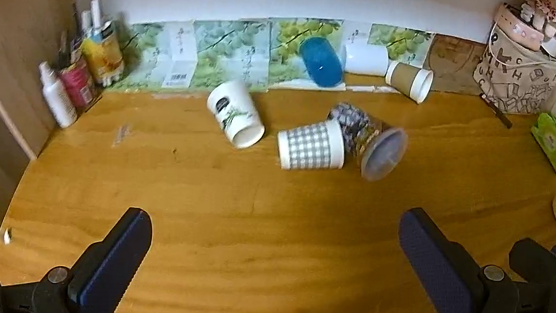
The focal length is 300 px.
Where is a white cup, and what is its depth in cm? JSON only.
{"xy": [359, 57], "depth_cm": 60.0}
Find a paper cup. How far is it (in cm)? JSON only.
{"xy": [229, 101], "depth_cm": 46.6}
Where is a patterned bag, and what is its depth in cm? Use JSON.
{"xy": [517, 77], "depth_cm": 49.1}
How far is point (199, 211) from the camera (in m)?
0.39
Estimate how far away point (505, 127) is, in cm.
52.6
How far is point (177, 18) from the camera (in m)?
0.57
